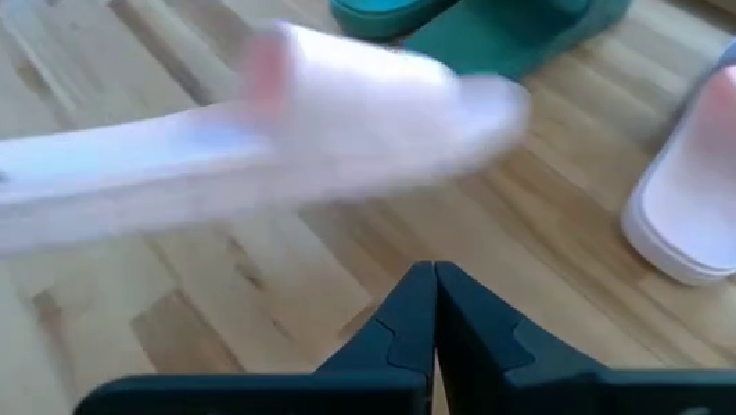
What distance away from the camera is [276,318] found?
299 mm

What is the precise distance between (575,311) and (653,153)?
0.143 m

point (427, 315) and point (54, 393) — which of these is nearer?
point (427, 315)

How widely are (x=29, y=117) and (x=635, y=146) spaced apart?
1.672ft

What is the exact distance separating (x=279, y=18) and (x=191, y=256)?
243 mm

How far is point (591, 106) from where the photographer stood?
0.349 metres

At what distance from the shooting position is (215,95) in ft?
1.299

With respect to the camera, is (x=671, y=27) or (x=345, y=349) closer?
(x=345, y=349)

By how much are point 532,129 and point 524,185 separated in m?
0.051

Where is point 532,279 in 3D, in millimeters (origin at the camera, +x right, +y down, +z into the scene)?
(110, 48, 291)

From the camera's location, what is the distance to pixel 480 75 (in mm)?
345

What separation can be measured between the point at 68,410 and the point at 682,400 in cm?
34.8

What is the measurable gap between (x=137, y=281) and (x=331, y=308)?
0.141 meters

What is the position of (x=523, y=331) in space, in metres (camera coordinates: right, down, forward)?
(0.024, 0.019, 0.068)

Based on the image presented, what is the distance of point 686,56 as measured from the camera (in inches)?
14.28

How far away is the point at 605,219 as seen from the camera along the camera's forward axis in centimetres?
30.5

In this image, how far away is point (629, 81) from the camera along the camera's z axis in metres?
0.356

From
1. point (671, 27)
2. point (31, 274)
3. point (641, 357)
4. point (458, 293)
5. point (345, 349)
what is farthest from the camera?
point (671, 27)

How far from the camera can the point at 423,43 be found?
1.197ft

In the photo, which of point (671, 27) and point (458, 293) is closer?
point (458, 293)

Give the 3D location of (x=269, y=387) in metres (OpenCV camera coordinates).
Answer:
(-0.007, 0.014, 0.035)

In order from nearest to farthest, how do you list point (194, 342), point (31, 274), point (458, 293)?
point (458, 293), point (194, 342), point (31, 274)

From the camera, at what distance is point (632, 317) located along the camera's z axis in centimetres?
27.3
